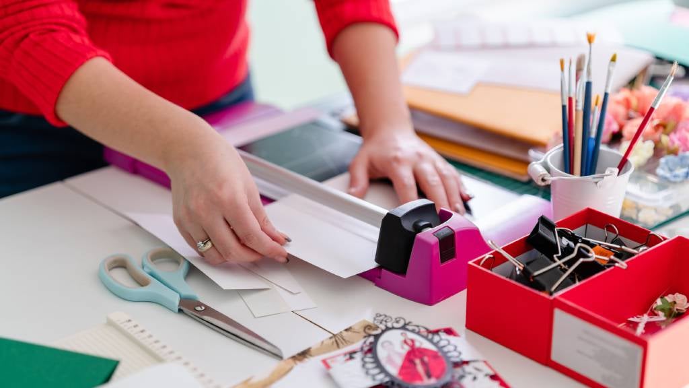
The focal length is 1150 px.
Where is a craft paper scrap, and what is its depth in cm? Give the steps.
Position in the image: (181, 247)
Edges: (129, 213), (269, 287)
Size in pixels = √((269 − 129)² + (287 − 213)²) = 158 px
True size ≈ 16.0 cm
Depth = focal length × true size / size in pixels = 1150 × 16.0 / 158 = 116.5 cm
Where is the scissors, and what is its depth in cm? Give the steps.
Position in the image: (175, 295)
Edges: (106, 257), (281, 353)
Size in pixels = √((281 − 106)² + (353 − 257)²) = 200 px
True size ≈ 19.2 cm
Depth = focal length × true size / size in pixels = 1150 × 19.2 / 200 = 110.4 cm
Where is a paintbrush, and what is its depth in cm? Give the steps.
Position in the image: (587, 108)
Edges: (583, 174), (590, 32)
Size in pixels = √((590 − 583)² + (174 − 32)²) = 142 px
True size ≈ 14.2 cm
Depth = focal length × true size / size in pixels = 1150 × 14.2 / 142 = 115.0 cm
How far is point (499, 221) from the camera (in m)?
1.181
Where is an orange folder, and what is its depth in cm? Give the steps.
Position in the image: (494, 110)
Edges: (405, 95), (561, 119)
Size in pixels = √((561 − 405)² + (119 − 95)²) = 158 px
True size ≈ 20.1 cm
Depth = focal length × true size / size in pixels = 1150 × 20.1 / 158 = 146.3 cm
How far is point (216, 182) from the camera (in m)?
1.127
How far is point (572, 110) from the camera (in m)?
1.159
